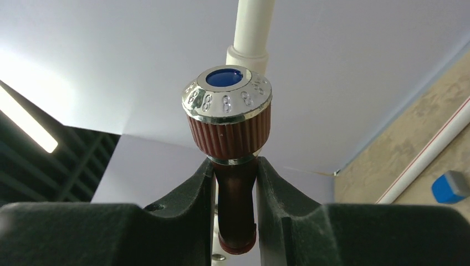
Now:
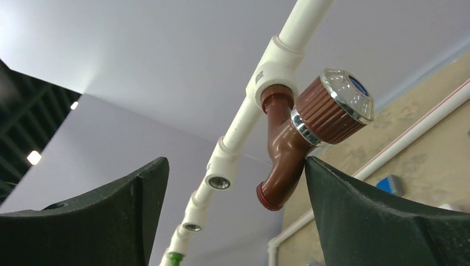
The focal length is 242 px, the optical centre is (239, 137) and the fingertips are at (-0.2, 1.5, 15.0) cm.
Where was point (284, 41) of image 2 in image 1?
[239, 49]
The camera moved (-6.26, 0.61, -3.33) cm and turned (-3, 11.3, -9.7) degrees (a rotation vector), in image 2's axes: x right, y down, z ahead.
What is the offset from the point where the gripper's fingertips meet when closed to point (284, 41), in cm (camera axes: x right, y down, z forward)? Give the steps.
Match in image 1: (239, 49)
Lens distortion: small
With the camera's turn undone = (239, 49) rotated by (3, -11.3, 9.7) degrees = (207, 30)
Disparity in x = 207 - 284 = -77 px
Pixels from centre = 207 - 239 = -32 px
Depth = (focal length * move right - pixels from centre * move ahead) / disparity = (242 * (-6.26) - (-32) * (-3.33)) / (-77) = (-1514.92 - 106.56) / (-77) = -1621.48 / (-77) = 21.1 cm
Right of the camera = (x - centre x) * depth / focal length = (284 - 239) * 21.1 / 242 = 3.9 cm
Down from the camera = (y - centre y) * depth / focal length = (41 - 137) * 21.1 / 242 = -8.4 cm
From the fingertips = (right, down, depth) - fingertips = (3.9, -8.4, 21.1) - (-0.2, 1.5, 15.0) = (4.1, -9.9, 6.1) cm
Between the fingers? no
